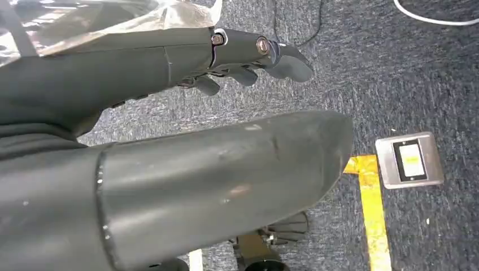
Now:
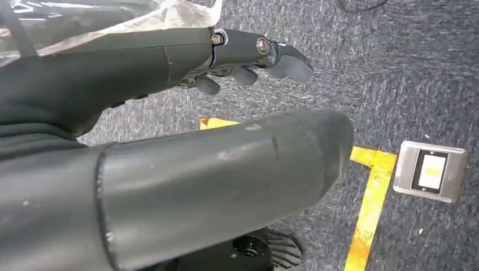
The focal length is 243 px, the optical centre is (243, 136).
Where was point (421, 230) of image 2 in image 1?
[427, 220]
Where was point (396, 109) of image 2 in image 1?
[358, 115]
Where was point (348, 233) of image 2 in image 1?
[363, 249]
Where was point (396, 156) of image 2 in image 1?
[375, 155]
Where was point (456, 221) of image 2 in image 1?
[453, 199]
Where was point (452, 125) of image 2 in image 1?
[409, 114]
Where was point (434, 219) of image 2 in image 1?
[434, 205]
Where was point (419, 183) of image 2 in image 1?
[406, 174]
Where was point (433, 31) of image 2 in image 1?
[361, 46]
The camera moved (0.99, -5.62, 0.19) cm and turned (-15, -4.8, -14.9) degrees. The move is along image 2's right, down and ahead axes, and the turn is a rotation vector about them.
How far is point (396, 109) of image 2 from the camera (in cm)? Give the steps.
Match in image 1: (358, 115)
Lens distortion: small
With the camera's turn undone = (358, 115) rotated by (15, 4.8, 14.9) degrees = (400, 83)
Shift in y = 83 - 109 = -26 px
Pixels from centre = 83 - 136 = -53 px
Depth = (focal length × move down - pixels from centre × move ahead) / shift = (243 × (-5.62) - (-53) × 0.19) / (-26) = (-1365.66 - (-10.07)) / (-26) = -1355.59 / (-26) = 52.1 cm
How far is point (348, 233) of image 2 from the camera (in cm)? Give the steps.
Match in image 1: (363, 249)
Lens distortion: small
With the camera's turn undone = (363, 249) rotated by (15, 4.8, 14.9) degrees = (352, 209)
Shift in y = 209 - 233 = -24 px
Pixels from centre = 209 - 136 = 73 px
Depth = (focal length × move down - pixels from centre × move ahead) / shift = (243 × (-5.62) - 73 × 0.19) / (-24) = (-1365.66 - 13.87) / (-24) = -1379.53 / (-24) = 57.5 cm
